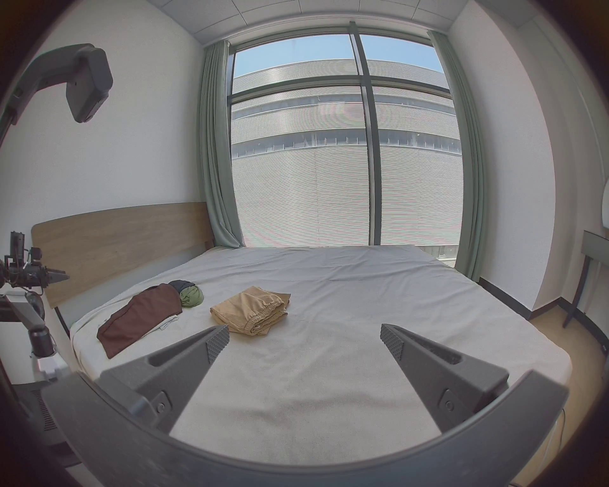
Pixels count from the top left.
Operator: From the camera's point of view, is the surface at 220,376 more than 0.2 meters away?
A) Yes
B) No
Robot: A)
